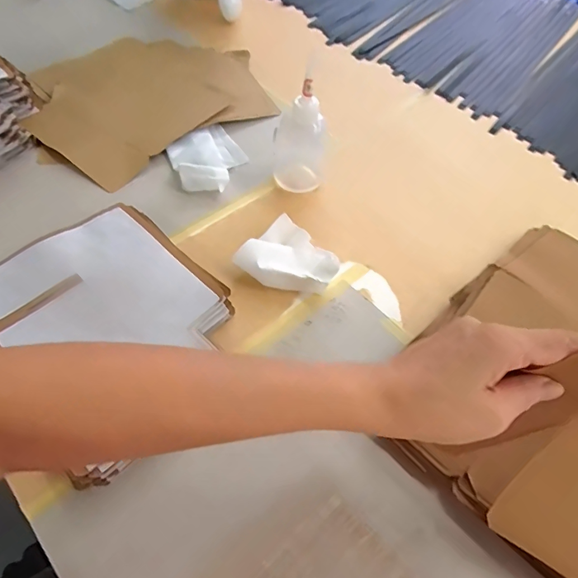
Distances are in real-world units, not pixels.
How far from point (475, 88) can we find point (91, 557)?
80.4 cm

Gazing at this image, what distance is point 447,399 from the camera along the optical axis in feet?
0.784

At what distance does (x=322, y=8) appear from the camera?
33.03 inches

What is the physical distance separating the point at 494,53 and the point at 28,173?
78.6 centimetres

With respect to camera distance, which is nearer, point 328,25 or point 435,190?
point 435,190

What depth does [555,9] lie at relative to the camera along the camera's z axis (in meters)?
0.867

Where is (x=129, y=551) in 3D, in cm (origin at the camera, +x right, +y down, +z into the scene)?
(-12.5, 20.6, 33.8)

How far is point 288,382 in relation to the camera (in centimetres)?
25.1

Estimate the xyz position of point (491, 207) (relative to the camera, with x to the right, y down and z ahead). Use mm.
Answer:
(271, -109, 578)

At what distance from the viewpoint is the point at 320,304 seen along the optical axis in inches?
18.59

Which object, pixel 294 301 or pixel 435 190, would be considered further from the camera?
pixel 435 190

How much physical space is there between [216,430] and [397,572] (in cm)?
20.6

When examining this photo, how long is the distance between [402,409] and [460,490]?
16.8cm

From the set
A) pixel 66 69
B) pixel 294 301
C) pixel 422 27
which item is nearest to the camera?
pixel 294 301

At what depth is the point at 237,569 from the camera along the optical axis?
0.333 metres

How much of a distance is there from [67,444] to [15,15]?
2.857 ft

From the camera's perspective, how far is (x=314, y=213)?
0.554m

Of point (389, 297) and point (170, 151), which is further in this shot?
point (170, 151)

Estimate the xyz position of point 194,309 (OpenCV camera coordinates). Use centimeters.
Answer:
(-9.5, 2.1, 43.1)

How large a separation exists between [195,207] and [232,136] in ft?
0.499

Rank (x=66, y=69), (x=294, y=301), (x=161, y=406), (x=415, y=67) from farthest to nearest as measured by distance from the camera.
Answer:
1. (x=415, y=67)
2. (x=66, y=69)
3. (x=294, y=301)
4. (x=161, y=406)

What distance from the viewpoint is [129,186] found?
21.78 inches

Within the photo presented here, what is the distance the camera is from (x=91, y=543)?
0.336 metres
